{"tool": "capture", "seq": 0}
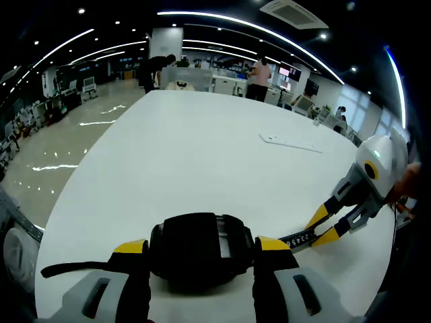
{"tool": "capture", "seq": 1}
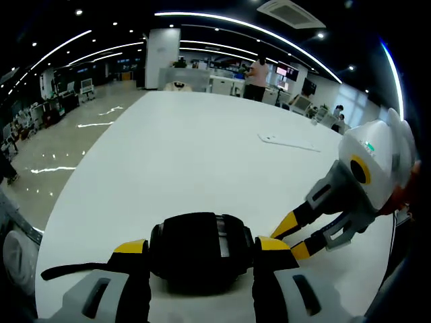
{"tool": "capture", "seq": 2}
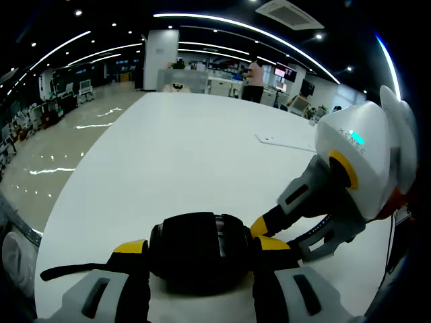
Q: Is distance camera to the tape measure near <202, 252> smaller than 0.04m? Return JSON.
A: {"value": false}
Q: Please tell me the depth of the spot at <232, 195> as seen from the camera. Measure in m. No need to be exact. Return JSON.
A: {"value_m": 0.2}
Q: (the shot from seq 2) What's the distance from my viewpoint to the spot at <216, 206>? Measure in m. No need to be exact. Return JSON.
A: {"value_m": 0.2}
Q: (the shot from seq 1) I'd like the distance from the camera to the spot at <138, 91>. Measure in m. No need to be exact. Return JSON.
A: {"value_m": 3.9}
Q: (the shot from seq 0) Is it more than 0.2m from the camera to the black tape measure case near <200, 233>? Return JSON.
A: {"value": false}
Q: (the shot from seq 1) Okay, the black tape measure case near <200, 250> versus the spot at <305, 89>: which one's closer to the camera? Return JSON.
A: {"value": "black tape measure case near <200, 250>"}
